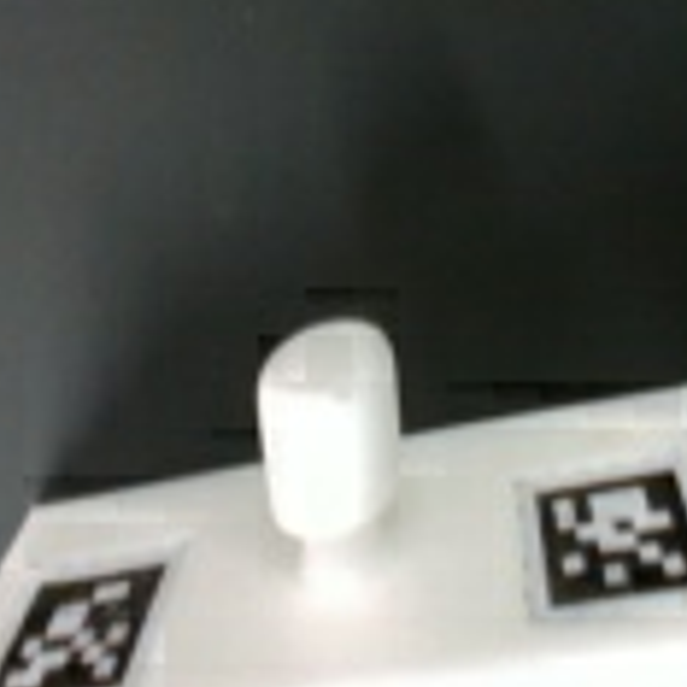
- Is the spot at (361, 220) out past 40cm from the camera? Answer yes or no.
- No.
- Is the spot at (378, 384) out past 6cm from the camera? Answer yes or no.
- Yes.
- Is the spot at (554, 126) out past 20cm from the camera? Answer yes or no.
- No.
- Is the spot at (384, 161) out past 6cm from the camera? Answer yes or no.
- Yes.
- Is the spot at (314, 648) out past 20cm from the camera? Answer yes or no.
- No.
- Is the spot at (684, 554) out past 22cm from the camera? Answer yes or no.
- No.
